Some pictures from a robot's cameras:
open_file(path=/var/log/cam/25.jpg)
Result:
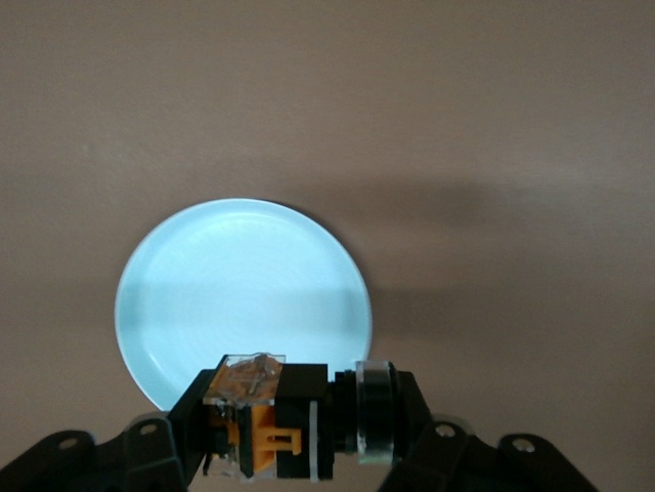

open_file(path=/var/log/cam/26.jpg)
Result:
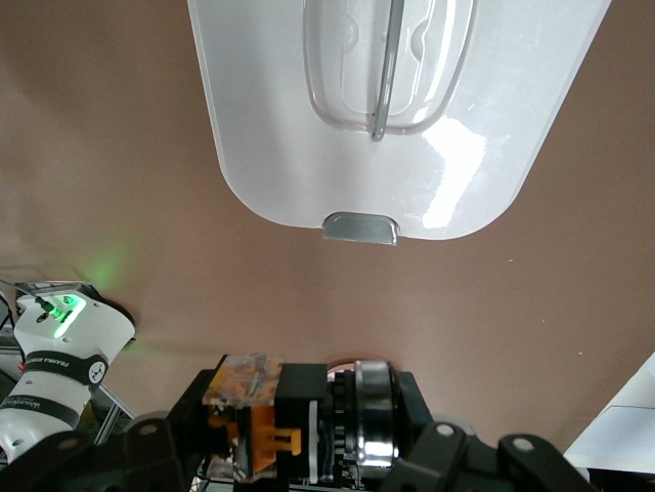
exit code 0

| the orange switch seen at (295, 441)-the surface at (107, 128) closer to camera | the orange switch seen at (295, 441) |
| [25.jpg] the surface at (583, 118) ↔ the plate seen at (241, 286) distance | 0.283 m |
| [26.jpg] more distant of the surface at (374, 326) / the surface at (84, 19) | the surface at (374, 326) |
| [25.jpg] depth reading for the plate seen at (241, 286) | 0.297 m |
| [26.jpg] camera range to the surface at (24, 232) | 0.623 m |
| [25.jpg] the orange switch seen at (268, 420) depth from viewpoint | 0.127 m |
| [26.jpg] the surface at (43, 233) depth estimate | 0.620 m |
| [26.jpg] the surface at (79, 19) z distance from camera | 0.389 m |
